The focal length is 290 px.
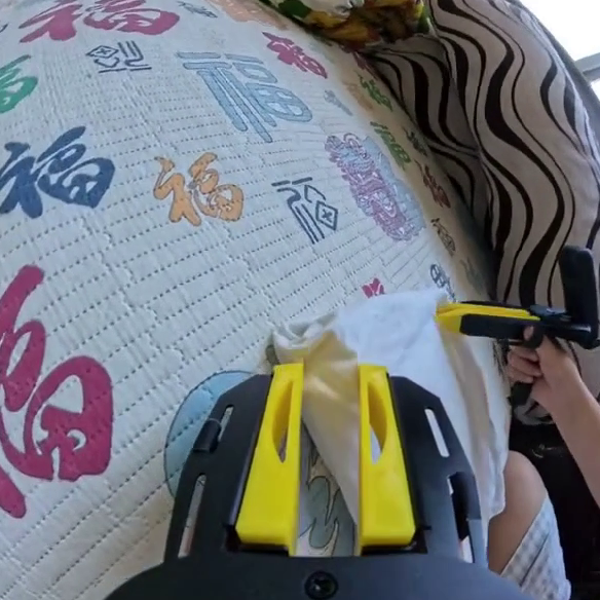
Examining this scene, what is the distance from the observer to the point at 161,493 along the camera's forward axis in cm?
14.2

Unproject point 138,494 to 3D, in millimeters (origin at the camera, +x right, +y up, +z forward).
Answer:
(-103, -111, 134)

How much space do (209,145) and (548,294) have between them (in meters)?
0.67

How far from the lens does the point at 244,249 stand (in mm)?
245

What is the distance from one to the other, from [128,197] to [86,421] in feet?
0.53

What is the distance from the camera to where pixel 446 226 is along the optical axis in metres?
0.60

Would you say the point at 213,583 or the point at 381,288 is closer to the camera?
the point at 213,583

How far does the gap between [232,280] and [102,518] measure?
0.622 feet

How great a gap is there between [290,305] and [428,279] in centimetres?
27.8

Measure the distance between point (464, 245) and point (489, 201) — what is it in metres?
0.13

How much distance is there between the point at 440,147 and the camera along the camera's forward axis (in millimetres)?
758

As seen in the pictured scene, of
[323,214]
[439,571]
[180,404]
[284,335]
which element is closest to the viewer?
[439,571]

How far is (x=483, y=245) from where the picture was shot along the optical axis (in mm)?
759

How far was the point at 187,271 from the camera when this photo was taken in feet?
0.68

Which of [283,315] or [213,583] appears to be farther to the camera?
[283,315]

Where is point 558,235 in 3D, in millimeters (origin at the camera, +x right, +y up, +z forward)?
(523, 165, 448)

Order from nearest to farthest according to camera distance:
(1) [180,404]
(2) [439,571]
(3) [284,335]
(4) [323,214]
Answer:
(2) [439,571]
(1) [180,404]
(3) [284,335]
(4) [323,214]

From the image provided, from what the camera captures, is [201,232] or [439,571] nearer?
[439,571]

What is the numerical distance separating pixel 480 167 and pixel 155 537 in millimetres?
986

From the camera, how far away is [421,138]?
2.523 ft

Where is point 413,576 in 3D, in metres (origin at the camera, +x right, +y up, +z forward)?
(0.021, -0.052, 0.035)

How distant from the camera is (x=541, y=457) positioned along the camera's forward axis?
19.95 inches

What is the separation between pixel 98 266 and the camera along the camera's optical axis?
17.2 centimetres
